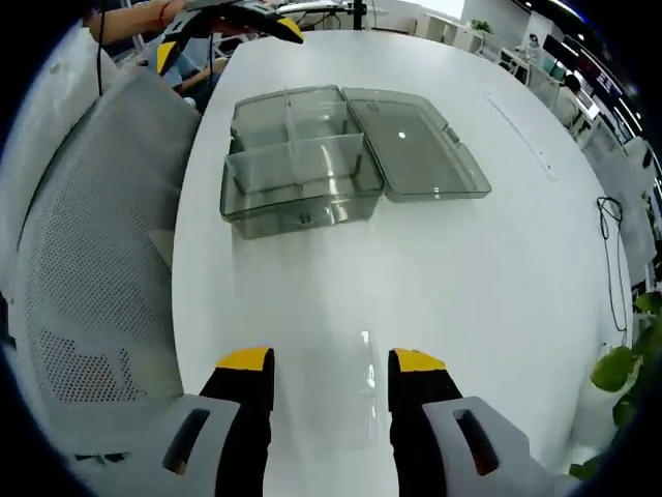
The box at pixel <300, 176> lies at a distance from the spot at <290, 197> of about 22 mm.
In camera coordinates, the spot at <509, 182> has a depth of 207 mm.
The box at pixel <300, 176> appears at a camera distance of 188 mm.
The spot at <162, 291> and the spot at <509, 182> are 419 mm apart.
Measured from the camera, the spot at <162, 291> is 161 mm away.
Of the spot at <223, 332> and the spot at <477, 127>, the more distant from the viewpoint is the spot at <477, 127>.
